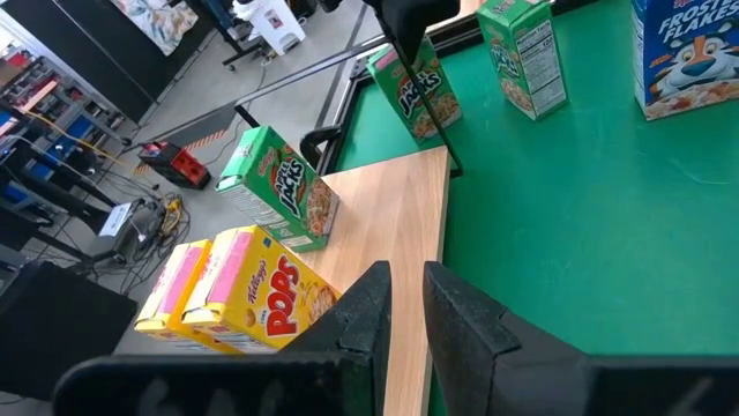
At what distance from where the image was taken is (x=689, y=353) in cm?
23.9

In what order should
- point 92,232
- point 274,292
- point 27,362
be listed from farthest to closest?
point 92,232 → point 27,362 → point 274,292

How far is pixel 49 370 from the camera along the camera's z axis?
182.0 centimetres

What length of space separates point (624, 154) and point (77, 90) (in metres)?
5.800

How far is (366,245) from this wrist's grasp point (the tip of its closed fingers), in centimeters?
26.7

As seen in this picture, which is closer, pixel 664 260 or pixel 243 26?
pixel 664 260

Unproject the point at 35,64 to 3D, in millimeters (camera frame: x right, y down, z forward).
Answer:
(-3778, -1650, 4145)

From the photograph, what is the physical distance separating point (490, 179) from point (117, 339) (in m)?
2.450

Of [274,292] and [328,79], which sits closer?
[274,292]

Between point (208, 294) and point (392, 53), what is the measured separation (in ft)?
1.043

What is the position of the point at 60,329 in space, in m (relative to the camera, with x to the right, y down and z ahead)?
(-1.589, 0.602, 1.882)

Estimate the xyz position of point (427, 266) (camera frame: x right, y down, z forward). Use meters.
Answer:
(0.015, 0.015, 0.103)

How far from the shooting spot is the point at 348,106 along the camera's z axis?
24.86 inches

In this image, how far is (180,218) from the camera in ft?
8.980

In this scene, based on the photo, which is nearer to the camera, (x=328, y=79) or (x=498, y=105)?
(x=498, y=105)

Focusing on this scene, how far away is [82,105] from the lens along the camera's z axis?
13.623ft

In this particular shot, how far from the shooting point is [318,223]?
0.399 metres

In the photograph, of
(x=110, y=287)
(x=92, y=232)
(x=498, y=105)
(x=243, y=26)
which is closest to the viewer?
(x=498, y=105)

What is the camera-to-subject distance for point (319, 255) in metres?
0.401

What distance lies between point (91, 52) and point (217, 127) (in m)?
2.496

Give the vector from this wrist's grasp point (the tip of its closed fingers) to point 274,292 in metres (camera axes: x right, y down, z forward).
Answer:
(-0.082, 0.040, 0.164)

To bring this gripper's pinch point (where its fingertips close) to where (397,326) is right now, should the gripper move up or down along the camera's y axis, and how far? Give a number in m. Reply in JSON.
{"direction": "down", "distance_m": 0.075}

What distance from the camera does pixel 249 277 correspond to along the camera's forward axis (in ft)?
0.846

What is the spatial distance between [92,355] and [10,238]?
1897mm

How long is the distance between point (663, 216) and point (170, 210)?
10.350 ft

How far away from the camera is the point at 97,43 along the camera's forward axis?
4499 mm

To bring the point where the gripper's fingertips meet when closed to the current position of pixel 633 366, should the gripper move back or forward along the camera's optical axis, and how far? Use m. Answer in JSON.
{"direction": "back", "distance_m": 0.075}
